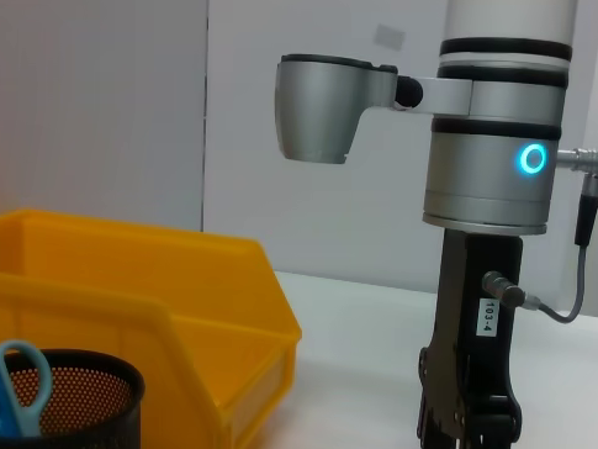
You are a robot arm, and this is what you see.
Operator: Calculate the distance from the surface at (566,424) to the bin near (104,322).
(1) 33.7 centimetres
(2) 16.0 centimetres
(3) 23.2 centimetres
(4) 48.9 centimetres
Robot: (1)
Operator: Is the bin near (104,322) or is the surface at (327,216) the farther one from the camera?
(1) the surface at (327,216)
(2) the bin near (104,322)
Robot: (1)
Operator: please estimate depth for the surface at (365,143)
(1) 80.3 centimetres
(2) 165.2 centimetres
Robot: (1)
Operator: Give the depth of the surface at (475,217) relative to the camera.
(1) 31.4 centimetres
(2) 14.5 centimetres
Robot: (1)
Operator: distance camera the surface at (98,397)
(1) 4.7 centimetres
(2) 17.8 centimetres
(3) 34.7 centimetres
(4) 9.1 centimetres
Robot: (3)
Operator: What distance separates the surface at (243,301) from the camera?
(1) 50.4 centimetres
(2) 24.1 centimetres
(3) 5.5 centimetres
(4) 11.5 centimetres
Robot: (1)
